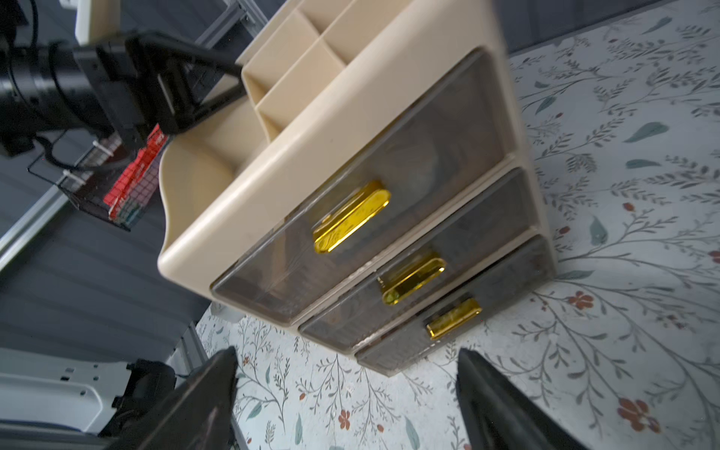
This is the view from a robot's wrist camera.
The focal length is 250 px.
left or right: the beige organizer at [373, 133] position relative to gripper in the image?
right
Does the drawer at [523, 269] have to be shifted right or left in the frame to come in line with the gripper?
left
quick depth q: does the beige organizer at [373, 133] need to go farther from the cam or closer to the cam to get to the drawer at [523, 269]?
farther
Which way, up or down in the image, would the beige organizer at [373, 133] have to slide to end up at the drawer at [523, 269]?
down
